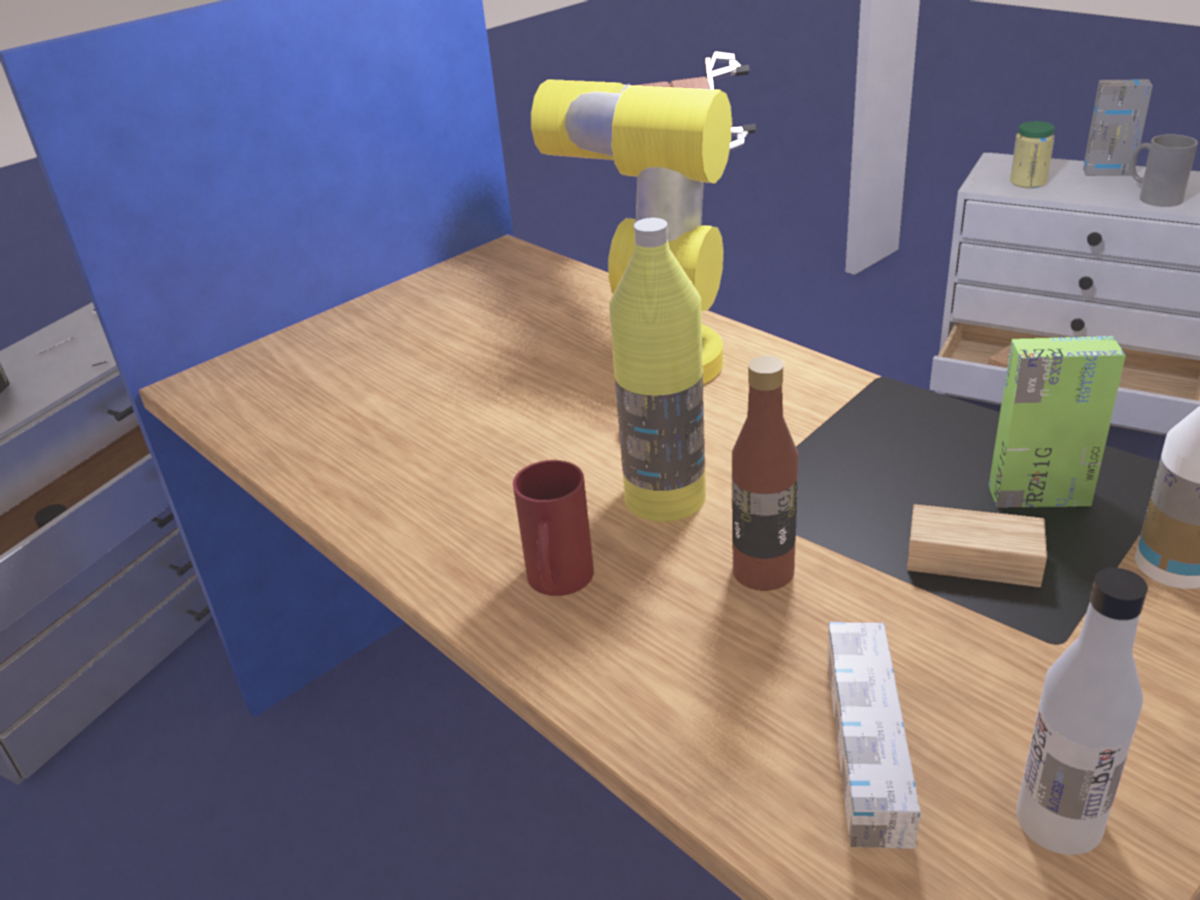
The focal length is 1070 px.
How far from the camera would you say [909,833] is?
767 millimetres

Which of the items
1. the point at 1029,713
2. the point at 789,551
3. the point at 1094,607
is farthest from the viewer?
the point at 789,551

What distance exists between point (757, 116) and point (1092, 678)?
3826 millimetres

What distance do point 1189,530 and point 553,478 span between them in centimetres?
57.3

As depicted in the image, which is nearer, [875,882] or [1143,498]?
[875,882]

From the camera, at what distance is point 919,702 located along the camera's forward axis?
2.917 ft

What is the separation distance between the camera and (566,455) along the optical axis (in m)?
1.230

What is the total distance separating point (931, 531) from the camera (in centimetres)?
100.9

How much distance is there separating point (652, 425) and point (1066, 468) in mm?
413

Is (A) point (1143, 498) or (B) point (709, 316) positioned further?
(B) point (709, 316)

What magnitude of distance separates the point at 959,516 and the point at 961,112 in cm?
347.2

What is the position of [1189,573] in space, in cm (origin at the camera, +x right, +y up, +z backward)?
(53.3, -11.2, -96.5)

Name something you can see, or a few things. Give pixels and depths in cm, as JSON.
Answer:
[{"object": "bottle", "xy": [1085, 722], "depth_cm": 69.1}]

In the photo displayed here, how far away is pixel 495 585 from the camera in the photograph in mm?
1052

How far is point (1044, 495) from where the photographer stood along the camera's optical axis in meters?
1.078

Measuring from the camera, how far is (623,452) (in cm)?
109.7

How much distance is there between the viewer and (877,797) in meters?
0.765

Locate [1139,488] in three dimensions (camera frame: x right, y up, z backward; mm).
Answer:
(555, -40, -1099)
